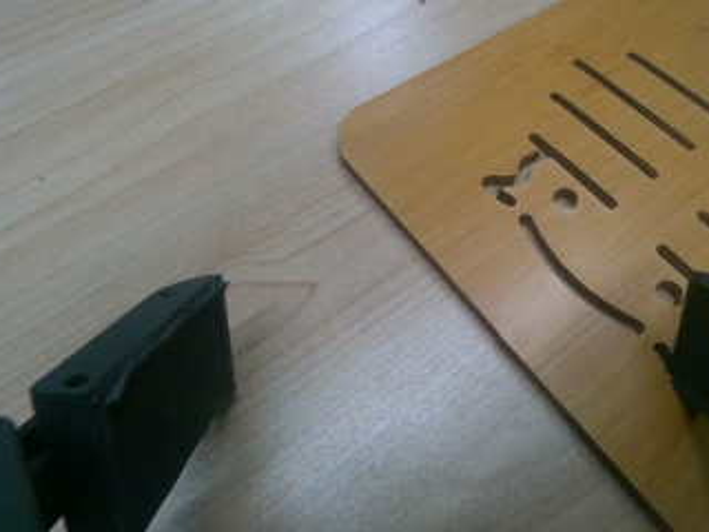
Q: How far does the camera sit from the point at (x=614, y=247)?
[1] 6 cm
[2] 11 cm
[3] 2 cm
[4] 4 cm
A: [2] 11 cm
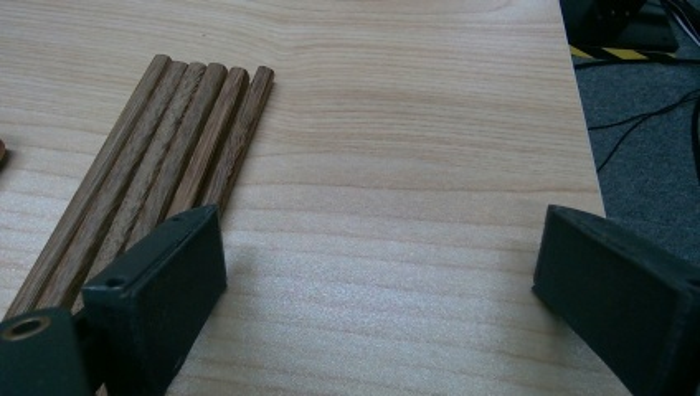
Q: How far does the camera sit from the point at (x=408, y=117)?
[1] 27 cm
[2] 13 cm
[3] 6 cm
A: [2] 13 cm
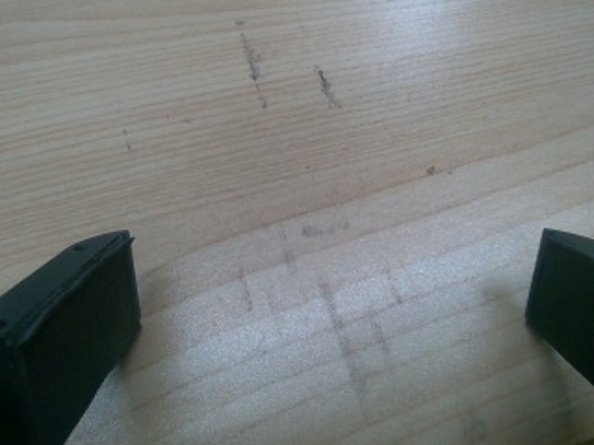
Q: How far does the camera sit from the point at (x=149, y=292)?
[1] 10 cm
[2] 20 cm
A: [1] 10 cm
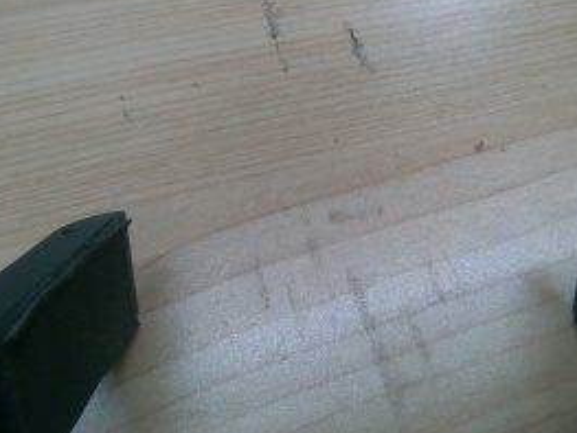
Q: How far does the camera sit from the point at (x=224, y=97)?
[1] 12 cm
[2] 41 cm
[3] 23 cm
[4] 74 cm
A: [1] 12 cm
